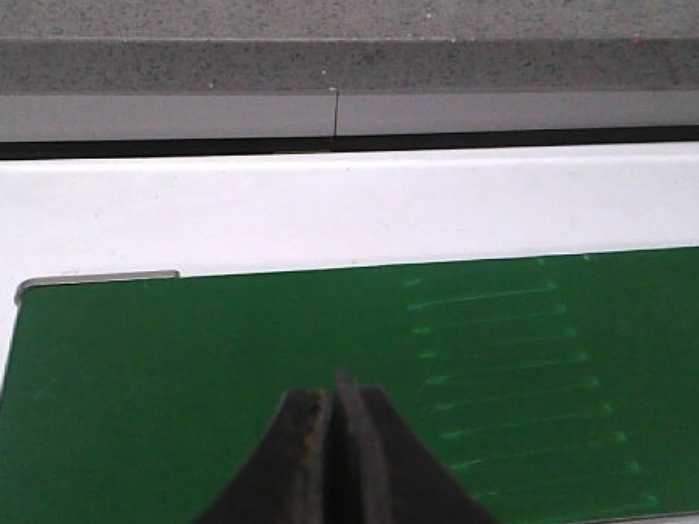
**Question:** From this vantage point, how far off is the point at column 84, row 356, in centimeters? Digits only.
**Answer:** 34.7

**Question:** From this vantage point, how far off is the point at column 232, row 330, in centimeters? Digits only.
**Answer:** 36.3

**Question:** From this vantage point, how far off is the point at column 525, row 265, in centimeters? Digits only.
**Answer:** 40.5

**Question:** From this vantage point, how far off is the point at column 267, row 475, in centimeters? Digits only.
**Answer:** 9.0

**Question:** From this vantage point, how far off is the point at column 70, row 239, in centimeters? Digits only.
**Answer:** 49.3

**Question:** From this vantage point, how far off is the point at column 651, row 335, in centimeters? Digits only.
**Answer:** 37.6

